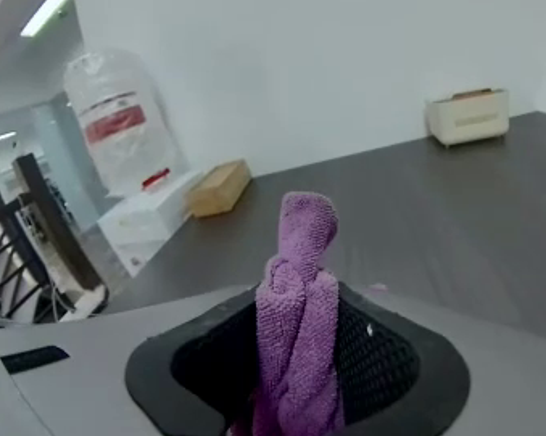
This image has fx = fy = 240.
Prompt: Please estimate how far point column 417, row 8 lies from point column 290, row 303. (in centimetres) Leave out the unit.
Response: 79.4

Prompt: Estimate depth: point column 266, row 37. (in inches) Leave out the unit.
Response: 23.1

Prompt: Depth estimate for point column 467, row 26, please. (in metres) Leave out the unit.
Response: 0.419

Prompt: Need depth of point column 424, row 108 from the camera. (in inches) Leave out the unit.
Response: 23.2

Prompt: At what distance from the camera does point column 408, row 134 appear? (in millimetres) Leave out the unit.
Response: 646

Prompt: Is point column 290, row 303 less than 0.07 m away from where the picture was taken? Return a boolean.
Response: false

